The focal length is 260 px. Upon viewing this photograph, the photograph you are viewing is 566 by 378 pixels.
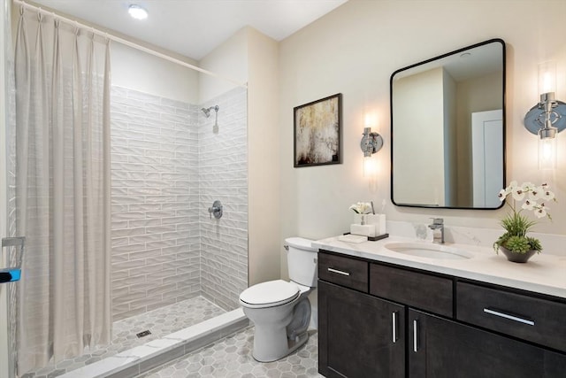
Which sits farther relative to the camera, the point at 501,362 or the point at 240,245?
the point at 240,245

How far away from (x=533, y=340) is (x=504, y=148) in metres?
0.92

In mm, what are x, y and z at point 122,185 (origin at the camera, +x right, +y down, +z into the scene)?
(-1542, -34, 2525)

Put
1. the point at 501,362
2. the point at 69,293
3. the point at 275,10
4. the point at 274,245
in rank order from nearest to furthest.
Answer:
the point at 501,362, the point at 69,293, the point at 275,10, the point at 274,245

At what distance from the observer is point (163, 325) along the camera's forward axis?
7.98 feet

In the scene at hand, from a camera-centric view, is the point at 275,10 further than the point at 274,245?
No

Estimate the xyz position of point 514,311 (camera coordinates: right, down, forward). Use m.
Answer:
(0.84, 0.44, 0.95)

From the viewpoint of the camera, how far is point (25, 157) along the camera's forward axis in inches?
52.2

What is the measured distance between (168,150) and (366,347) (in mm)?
2557

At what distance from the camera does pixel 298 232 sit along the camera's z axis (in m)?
2.47

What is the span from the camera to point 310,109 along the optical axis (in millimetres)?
2346

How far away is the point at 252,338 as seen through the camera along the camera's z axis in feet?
6.86

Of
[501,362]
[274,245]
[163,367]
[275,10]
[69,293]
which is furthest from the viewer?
[274,245]

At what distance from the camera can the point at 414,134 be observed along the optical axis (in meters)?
1.71

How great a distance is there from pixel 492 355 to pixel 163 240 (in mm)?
2743

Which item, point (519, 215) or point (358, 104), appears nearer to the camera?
point (519, 215)

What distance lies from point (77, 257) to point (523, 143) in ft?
8.08

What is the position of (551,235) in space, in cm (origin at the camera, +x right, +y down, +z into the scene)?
(128, 22, 126)

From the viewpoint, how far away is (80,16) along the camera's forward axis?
2291mm

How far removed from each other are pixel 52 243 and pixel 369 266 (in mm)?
1691

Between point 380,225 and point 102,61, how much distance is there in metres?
2.02

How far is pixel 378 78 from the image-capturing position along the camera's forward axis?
1.90 meters

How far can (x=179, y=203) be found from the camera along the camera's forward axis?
116 inches
